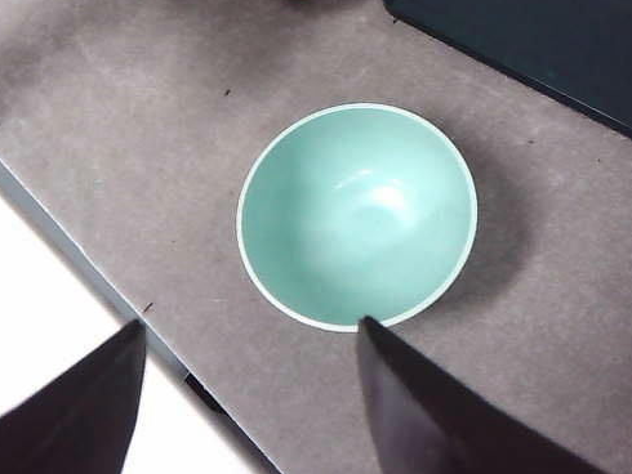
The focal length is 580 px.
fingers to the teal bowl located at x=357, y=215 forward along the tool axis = 21 centimetres
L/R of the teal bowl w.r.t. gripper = Right
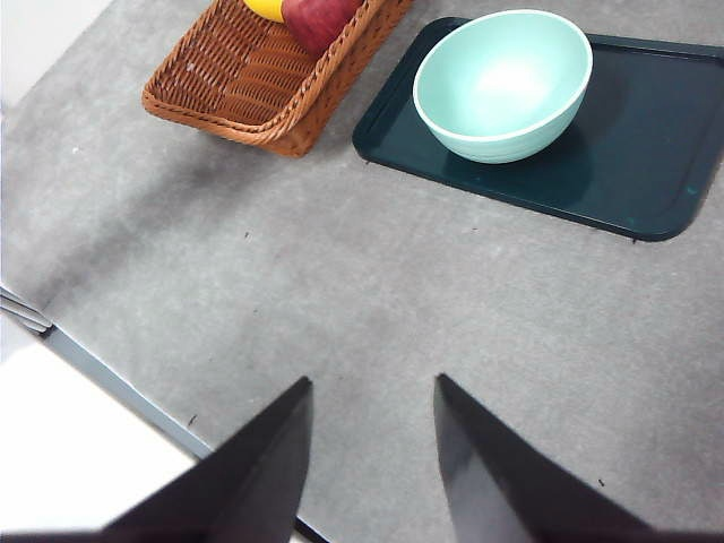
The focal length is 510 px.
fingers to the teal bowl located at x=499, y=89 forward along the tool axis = 32 centimetres
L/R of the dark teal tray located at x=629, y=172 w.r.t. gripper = Right
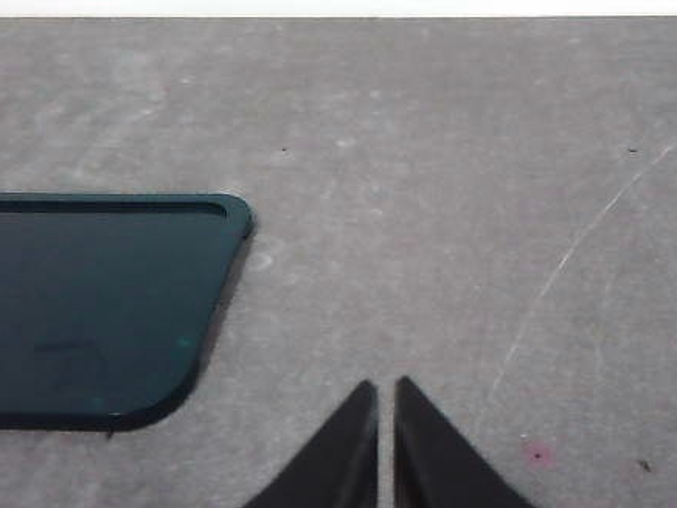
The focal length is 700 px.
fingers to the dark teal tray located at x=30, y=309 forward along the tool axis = 18 centimetres
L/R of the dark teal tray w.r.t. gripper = Left
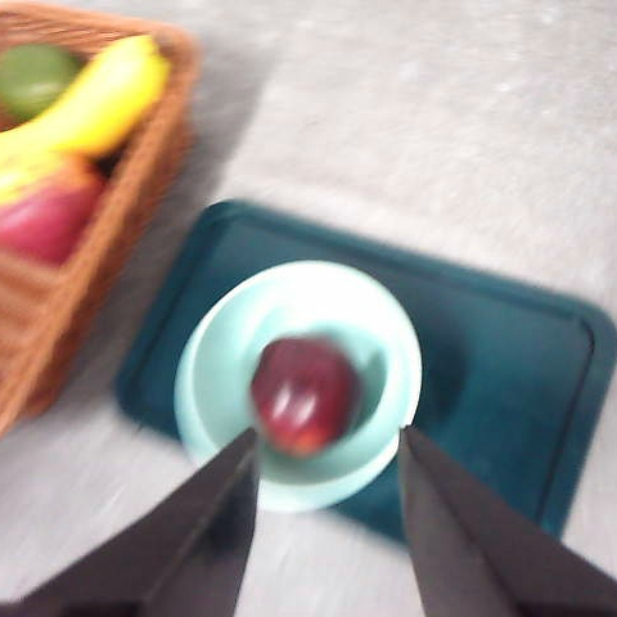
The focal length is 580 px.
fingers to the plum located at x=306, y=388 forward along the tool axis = 14 centimetres
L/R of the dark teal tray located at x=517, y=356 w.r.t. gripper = Right
